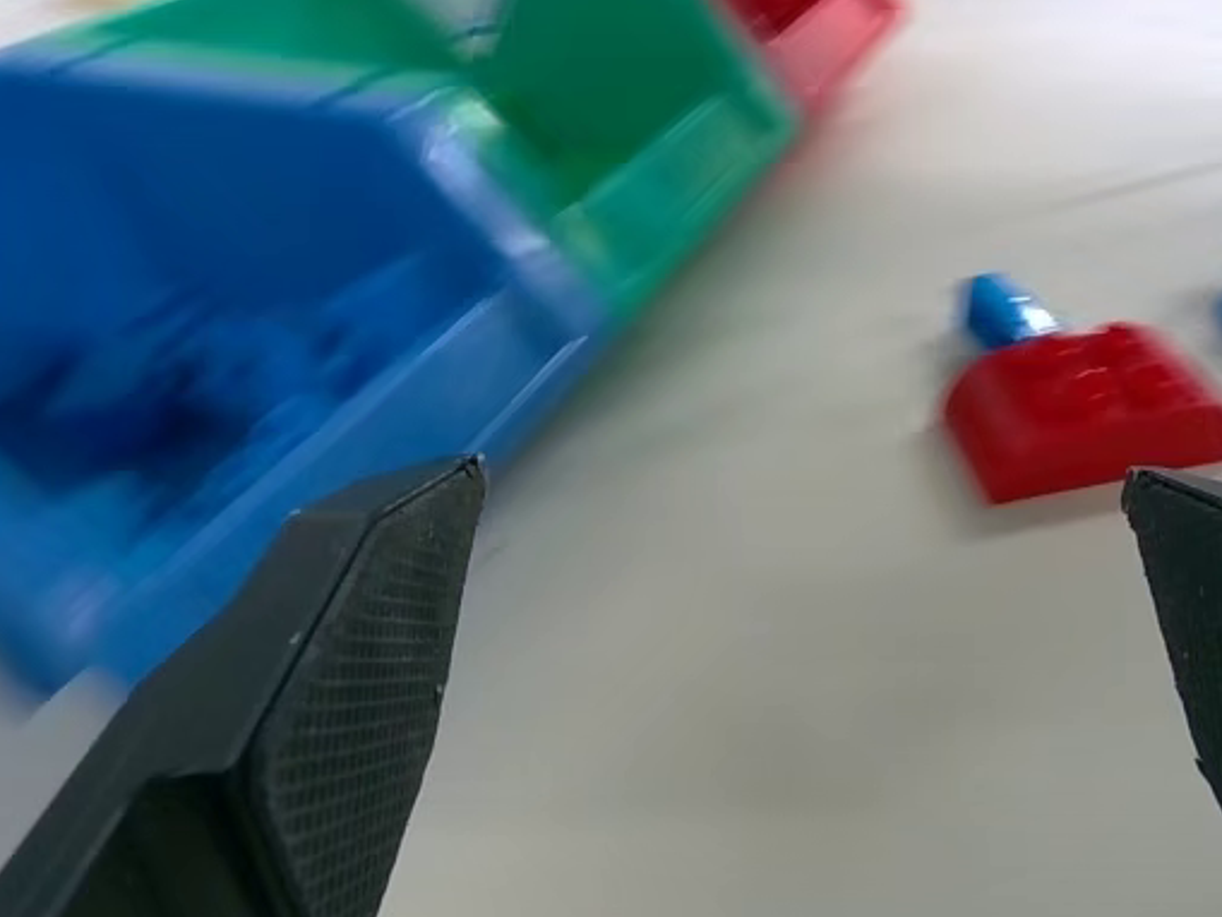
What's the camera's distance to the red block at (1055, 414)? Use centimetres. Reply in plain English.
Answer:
Measured from the camera, the red block at (1055, 414) is 21 cm away.
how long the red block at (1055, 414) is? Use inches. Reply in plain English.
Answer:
The actual length of the red block at (1055, 414) is close to 2 in.
